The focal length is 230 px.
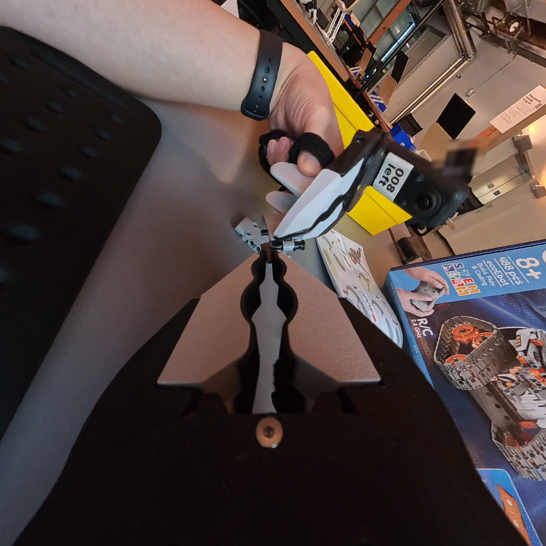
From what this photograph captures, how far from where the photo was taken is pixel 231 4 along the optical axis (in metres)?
1.017

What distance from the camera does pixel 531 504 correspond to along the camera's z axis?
0.188 m

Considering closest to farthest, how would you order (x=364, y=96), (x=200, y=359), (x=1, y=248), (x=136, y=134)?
(x=200, y=359) → (x=1, y=248) → (x=136, y=134) → (x=364, y=96)

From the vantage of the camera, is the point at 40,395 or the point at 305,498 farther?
the point at 40,395

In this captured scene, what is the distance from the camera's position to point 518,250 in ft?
0.970

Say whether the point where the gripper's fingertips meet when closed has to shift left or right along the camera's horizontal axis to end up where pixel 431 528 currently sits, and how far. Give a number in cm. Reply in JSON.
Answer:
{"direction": "right", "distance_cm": 2.8}

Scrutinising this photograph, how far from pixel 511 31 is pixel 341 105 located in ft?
20.418

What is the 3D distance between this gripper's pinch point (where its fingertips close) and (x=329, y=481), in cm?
12.2

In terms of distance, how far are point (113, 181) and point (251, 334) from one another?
133 millimetres

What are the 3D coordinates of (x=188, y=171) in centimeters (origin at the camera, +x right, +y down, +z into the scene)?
(-7.7, -9.3, 21.0)

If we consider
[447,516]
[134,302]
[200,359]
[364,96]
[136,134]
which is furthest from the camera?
[364,96]

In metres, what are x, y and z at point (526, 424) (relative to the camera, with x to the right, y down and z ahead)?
(0.234, 0.140, 0.212)

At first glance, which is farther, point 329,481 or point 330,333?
point 330,333

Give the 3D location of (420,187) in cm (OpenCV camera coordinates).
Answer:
(13.6, -7.8, 21.1)

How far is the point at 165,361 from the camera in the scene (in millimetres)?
69

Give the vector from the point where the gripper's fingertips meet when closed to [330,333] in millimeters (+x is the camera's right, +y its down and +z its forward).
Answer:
(21, 34, -74)

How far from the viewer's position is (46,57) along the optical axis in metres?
0.147

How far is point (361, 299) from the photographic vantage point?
27.3 centimetres

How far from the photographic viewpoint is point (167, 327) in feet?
0.268

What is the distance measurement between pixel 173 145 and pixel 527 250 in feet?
1.423

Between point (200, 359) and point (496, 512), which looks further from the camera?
point (200, 359)

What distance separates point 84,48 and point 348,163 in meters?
0.198

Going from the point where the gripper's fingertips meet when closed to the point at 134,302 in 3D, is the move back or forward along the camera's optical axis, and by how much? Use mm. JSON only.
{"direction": "back", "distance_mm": 22}

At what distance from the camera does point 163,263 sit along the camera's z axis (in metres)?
0.153

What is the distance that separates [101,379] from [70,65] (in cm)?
20.3

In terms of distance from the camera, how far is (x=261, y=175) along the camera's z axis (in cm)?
29.1

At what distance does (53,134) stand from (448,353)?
0.384 metres
